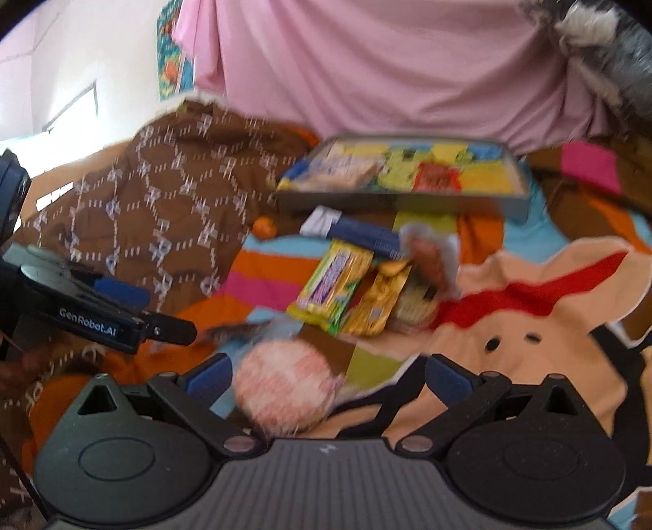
Operator: Is the camera more than 10 centimeters away from the round pink-and-white packet at [281, 391]? (yes/no)
Robot: yes
Operator: Can you tell me which is farther away, the spot at pixel [563, 307] or the spot at pixel [323, 180]?
Robot: the spot at pixel [323, 180]
Operator: Report the depth value at the spot at pixel [338, 25]. (in centimetres)
Robot: 46.8 centimeters
Operator: Which has the larger depth value, the spot at pixel [213, 275] or the spot at pixel [537, 324]?
Robot: the spot at pixel [213, 275]
Operator: How far does the round pink-and-white packet at [281, 391] sit from the spot at pixel [413, 465], in centimetres?
Robot: 16.1 centimeters
Operator: What distance is there between the spot at pixel [213, 275] and the spot at pixel [147, 74], in centimetres?
Robot: 92.2 centimeters
